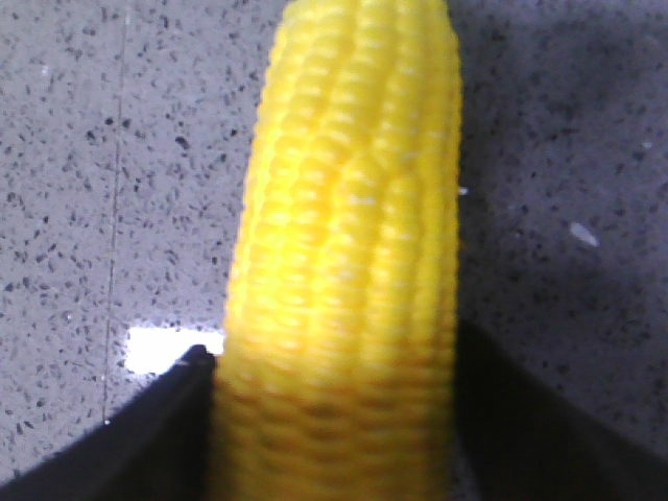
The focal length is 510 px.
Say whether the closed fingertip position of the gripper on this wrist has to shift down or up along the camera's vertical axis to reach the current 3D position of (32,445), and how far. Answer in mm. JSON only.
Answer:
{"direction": "down", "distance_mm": 28}

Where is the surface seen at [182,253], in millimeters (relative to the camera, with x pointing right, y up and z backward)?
(-41, -4, -144)

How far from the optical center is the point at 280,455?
90 millimetres

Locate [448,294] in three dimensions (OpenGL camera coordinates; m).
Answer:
(0.023, -0.011, -0.100)

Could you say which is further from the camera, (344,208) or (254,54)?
(254,54)

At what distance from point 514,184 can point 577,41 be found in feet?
0.126

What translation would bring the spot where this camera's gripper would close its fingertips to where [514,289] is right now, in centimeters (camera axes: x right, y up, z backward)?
(4.3, 1.9, -1.3)

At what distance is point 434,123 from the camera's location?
9.9 cm

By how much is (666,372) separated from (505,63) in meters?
0.085

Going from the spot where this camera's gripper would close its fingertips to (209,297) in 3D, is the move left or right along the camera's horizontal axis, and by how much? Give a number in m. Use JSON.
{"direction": "left", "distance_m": 0.037}

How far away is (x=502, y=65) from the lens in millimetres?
131

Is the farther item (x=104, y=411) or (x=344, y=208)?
(x=104, y=411)

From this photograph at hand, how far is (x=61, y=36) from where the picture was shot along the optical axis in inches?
5.91

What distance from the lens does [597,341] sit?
12.7 centimetres

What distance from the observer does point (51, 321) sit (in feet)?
0.489

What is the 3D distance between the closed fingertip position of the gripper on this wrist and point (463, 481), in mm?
45

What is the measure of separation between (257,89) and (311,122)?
0.170ft

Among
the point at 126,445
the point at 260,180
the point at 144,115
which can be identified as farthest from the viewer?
the point at 144,115

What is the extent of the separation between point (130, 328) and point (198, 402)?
0.189ft

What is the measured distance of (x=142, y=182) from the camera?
146mm

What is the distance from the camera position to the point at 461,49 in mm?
133

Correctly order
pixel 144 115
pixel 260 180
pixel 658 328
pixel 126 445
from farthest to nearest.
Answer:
pixel 144 115
pixel 658 328
pixel 260 180
pixel 126 445

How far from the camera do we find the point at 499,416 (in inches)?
3.55

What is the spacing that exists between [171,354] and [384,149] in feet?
0.288

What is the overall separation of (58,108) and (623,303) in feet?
0.527

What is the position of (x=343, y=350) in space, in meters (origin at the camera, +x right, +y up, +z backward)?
(0.002, -0.020, -0.090)

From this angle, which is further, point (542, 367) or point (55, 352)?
point (55, 352)
